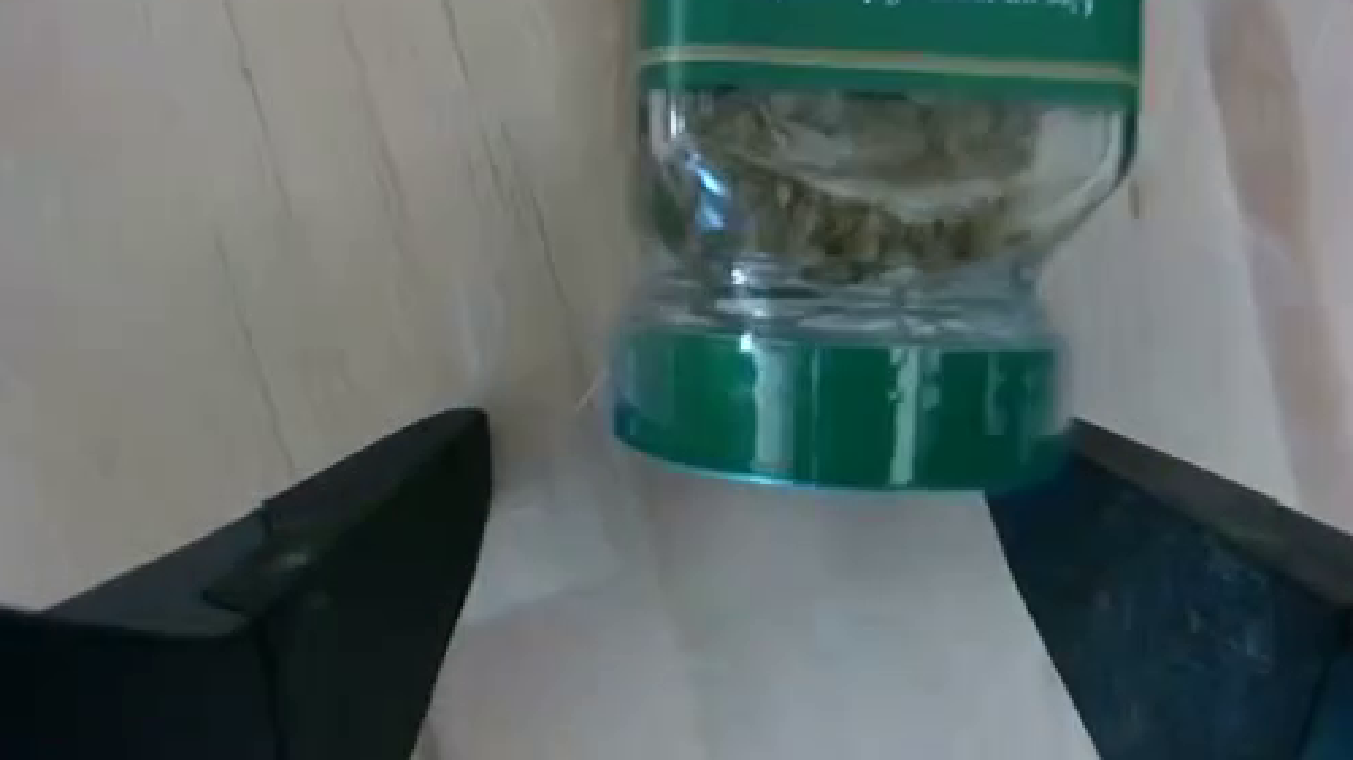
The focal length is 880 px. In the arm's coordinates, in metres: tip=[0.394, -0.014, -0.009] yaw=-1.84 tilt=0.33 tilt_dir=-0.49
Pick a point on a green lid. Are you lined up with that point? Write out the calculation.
Green lid: pixel (829, 396)
Spot straight below the gripper: (729, 432)
Gap right in the picture ~ 0.002 m
Gap up in the picture ~ 0.011 m
Picture right, in the arm's axes = (cos(yaw), sin(yaw)) = (cos(-1.84), sin(-1.84)) = (-0.266, -0.964)
Picture up, in the arm's axes = (-sin(yaw), cos(yaw)) = (0.964, -0.266)
Move = gap right * picture right + gap up * picture up = 0.002 * (-0.266, -0.964) + 0.011 * (0.964, -0.266) = (0.010, -0.005) m
New position = tip + move = (0.394, -0.014) + (0.010, -0.005) = (0.404, -0.019) m
Distance to move = sqrt(0.010**2 + (-0.005)**2) = 0.011 m
Lined up (within 0.02 m)? 0.011 < 0.02, so yes
